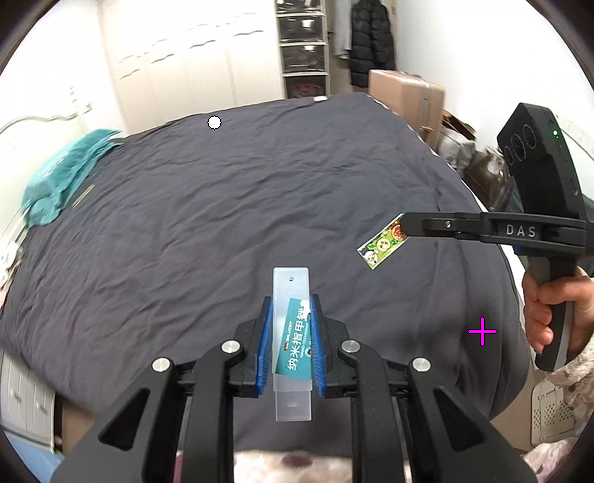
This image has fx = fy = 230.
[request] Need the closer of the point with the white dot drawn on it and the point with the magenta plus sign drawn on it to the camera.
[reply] the point with the magenta plus sign drawn on it
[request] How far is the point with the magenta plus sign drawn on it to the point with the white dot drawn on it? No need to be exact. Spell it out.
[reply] one hundred twenty-one centimetres
